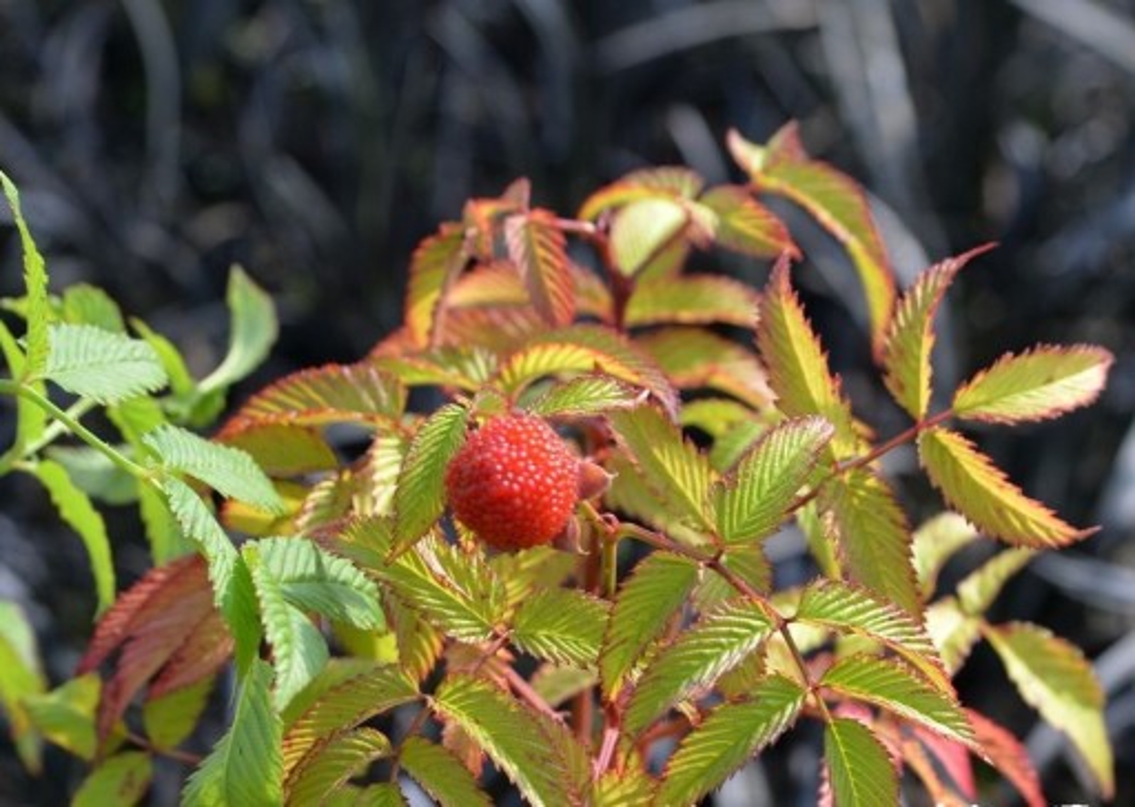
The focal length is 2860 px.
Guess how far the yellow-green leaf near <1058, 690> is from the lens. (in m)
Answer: 0.495m
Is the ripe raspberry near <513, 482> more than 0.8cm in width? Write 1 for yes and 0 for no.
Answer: 1
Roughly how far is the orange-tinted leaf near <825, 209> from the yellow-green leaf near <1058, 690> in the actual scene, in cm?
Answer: 9.3cm
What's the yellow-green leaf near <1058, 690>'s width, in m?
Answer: 0.012m
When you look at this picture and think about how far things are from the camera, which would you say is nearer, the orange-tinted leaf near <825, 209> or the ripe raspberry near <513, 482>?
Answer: the ripe raspberry
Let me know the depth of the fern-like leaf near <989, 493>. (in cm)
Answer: 43.5cm
